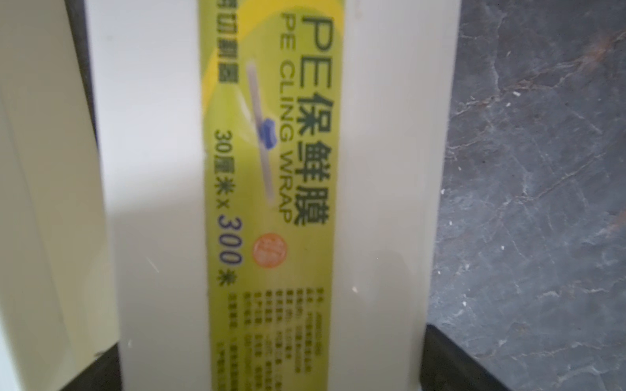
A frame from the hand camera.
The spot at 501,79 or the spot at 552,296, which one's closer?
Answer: the spot at 501,79
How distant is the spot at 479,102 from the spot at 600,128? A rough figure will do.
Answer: around 8 centimeters
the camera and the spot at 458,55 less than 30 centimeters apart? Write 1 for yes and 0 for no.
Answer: 1
